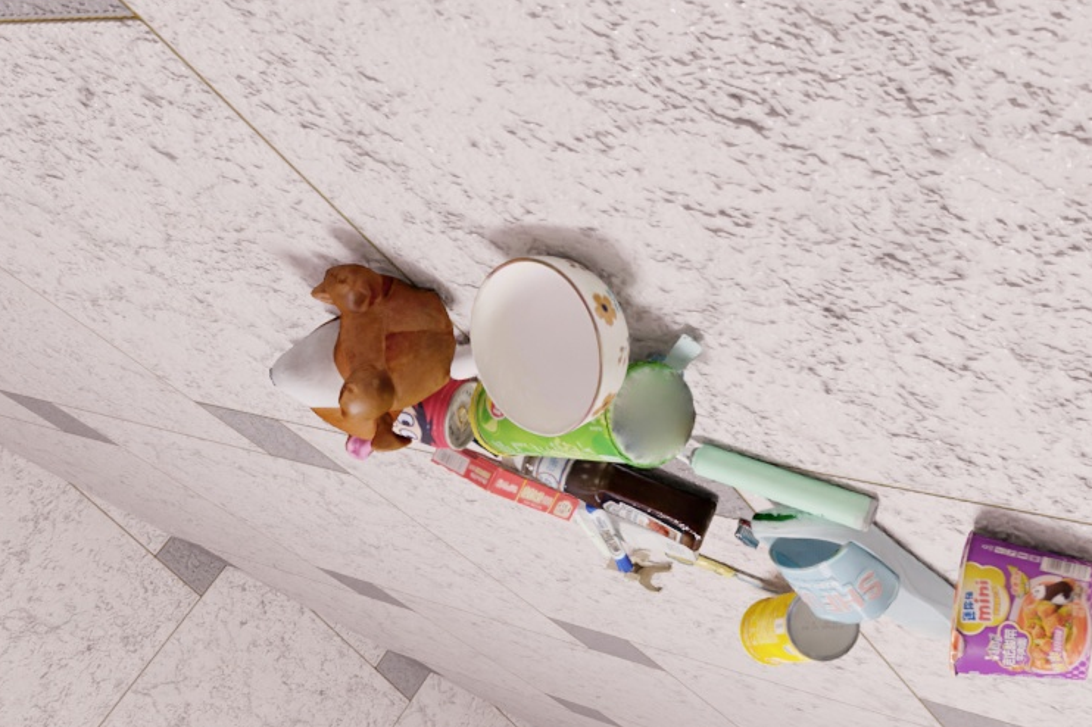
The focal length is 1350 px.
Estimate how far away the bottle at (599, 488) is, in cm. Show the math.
Opposite edges: (519, 460), (707, 533)
True span across the view ≈ 18.0 cm
Span in pixels = √((707 − 519)² + (533 − 460)²) = 202 px
Depth = focal length × true span ÷ span in pixels = 1350 × 18.0 ÷ 202 = 120.3 cm
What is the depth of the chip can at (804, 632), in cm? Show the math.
Opposite edges: (739, 634), (859, 627)
True span across the view ≈ 11.6 cm
Span in pixels = √((859 − 739)² + (634 − 627)²) = 120 px
Depth = focal length × true span ÷ span in pixels = 1350 × 11.6 ÷ 120 = 130.5 cm
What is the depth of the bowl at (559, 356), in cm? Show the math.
Opposite edges: (546, 255), (546, 436)
True span across the view ≈ 11.6 cm
Span in pixels = 436 − 255 = 181 px
Depth = focal length × true span ÷ span in pixels = 1350 × 11.6 ÷ 181 = 86.5 cm
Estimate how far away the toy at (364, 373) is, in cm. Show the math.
Opposite edges: (442, 299), (346, 446)
True span across the view ≈ 13.5 cm
Span in pixels = √((442 − 346)² + (446 − 299)²) = 176 px
Depth = focal length × true span ÷ span in pixels = 1350 × 13.5 ÷ 176 = 103.6 cm
